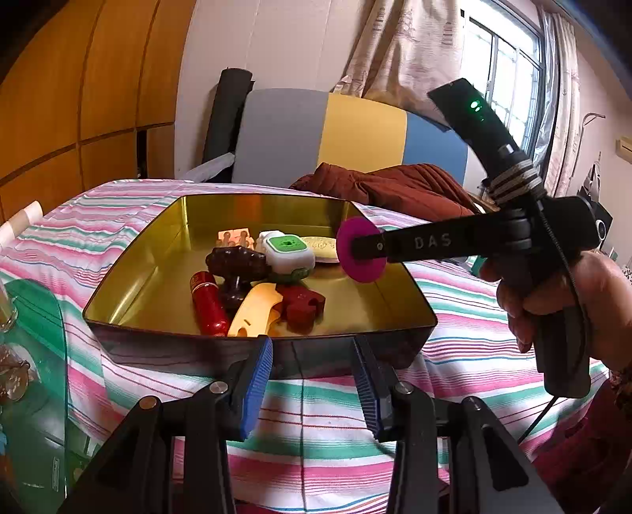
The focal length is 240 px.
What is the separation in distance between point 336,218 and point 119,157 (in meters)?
1.022

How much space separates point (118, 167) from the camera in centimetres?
73.3

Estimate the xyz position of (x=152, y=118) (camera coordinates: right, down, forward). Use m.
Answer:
(-0.806, -0.802, 0.847)

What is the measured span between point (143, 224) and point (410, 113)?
1172 mm

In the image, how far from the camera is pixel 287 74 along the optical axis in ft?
3.130

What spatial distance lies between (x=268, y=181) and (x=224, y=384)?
1060 mm

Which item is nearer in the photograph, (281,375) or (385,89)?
(281,375)

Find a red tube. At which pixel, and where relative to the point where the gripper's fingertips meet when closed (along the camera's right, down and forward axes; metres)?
(207,303), offset (-0.084, -0.012, 0.056)

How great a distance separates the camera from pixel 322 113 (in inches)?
35.25

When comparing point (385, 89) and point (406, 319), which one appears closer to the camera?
point (406, 319)

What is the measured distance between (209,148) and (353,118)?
713 millimetres

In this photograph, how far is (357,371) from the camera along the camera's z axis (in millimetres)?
102

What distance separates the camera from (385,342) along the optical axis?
0.157 meters

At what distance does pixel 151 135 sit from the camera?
0.881 metres

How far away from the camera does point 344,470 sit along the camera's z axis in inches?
4.69

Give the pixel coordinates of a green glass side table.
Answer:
[36, 356]

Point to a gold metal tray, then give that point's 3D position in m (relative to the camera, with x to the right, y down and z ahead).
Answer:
(130, 269), at (-0.183, -0.006, 0.199)

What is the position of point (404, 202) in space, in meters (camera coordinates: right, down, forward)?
(0.229, -0.176, 0.539)

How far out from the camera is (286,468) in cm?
11.8

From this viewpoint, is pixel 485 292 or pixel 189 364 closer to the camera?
pixel 189 364
